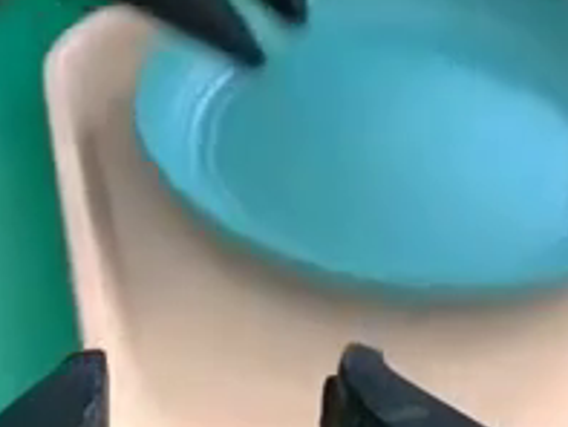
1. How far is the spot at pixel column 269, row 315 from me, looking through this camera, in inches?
It's about 14.7 inches away.
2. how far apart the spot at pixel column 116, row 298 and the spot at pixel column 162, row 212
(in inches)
The distance is about 2.3 inches.
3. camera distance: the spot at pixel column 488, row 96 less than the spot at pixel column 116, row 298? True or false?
false
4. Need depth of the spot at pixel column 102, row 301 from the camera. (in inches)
About 14.3 inches.
